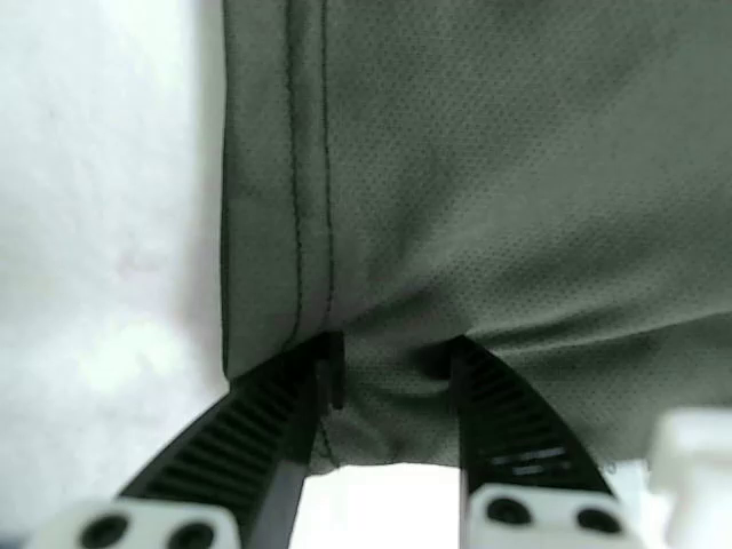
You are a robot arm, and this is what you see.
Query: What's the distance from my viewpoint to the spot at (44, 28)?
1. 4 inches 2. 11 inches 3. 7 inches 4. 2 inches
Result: 1
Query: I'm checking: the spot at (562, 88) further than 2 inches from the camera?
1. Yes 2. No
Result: 1
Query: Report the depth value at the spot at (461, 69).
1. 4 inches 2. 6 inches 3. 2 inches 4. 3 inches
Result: 1
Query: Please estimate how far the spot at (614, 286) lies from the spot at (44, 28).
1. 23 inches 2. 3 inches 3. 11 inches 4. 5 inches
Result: 4
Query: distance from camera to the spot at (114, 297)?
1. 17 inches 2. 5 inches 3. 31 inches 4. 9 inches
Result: 2
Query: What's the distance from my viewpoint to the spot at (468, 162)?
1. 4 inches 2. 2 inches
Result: 1
